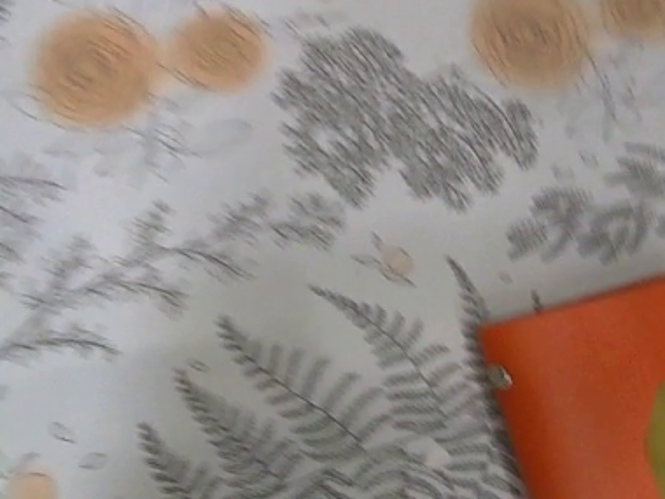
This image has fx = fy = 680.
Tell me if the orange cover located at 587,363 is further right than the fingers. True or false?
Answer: True
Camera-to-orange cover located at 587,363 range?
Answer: 19.1 centimetres or so.
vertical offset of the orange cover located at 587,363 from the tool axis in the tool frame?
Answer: It's 6.0 centimetres down in the gripper's frame.
